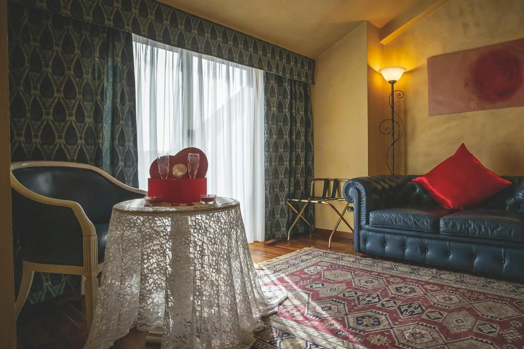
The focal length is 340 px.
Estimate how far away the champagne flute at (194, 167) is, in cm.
192.6
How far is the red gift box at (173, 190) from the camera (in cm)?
185.3
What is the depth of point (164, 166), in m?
1.899
